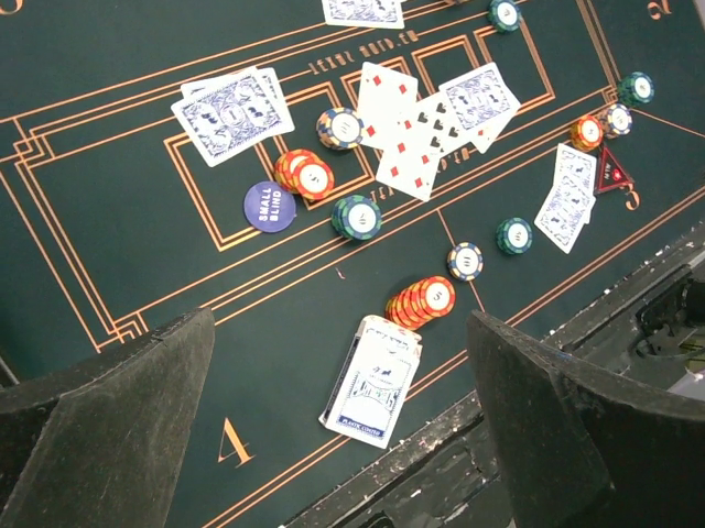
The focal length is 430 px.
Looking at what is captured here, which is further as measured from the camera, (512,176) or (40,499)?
(512,176)

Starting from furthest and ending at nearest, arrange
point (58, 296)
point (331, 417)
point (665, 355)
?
1. point (665, 355)
2. point (331, 417)
3. point (58, 296)

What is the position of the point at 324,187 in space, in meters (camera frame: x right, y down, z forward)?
(-0.019, -0.074, 0.401)

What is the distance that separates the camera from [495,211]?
0.489m

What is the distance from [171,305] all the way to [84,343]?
72mm

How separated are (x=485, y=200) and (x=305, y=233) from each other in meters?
0.213

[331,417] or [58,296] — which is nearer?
[58,296]

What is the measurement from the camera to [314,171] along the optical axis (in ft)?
1.312

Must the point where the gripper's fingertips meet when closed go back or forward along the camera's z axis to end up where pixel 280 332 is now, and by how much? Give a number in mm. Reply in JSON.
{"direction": "forward", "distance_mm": 249}

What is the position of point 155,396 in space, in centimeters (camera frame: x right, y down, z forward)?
(-4.6, 3.2, 10.5)

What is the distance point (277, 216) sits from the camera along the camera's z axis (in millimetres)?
399

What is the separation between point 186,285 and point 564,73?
1.694 ft

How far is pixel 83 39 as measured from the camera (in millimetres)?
355

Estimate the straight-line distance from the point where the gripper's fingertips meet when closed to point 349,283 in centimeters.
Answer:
27.5

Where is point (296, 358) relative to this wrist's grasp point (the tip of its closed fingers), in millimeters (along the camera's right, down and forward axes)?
(-42, 66, 253)

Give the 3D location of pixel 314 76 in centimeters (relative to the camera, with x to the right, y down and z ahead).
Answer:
(-2.9, -18.8, 42.3)

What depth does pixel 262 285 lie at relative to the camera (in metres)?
0.395

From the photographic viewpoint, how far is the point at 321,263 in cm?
41.6

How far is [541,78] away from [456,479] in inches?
18.87

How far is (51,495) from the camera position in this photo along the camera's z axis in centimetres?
7.0

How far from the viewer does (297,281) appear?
40.7cm

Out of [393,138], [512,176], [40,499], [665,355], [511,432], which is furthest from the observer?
[665,355]

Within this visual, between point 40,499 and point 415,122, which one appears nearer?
point 40,499

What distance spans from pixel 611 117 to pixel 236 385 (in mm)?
549

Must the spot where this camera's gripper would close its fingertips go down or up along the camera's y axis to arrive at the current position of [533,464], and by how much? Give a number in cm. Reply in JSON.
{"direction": "down", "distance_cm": 2.7}

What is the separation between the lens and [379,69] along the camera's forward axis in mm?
449

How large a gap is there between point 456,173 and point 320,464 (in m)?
0.332
